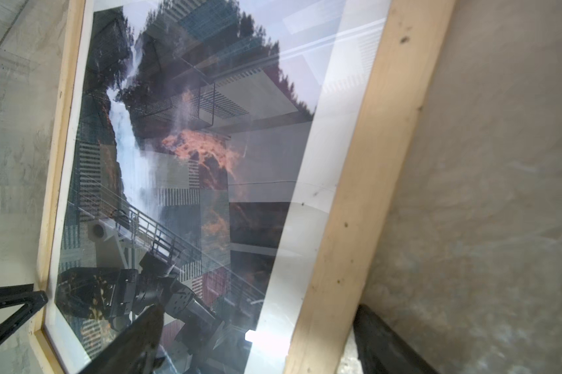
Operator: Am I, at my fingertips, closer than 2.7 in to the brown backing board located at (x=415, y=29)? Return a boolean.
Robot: False
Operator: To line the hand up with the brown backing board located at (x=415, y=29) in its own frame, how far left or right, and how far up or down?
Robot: 2.4 in right, then 4.0 in up
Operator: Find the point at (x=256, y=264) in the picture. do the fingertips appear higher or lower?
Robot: Lower
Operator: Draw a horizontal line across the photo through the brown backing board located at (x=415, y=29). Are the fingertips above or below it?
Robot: Below
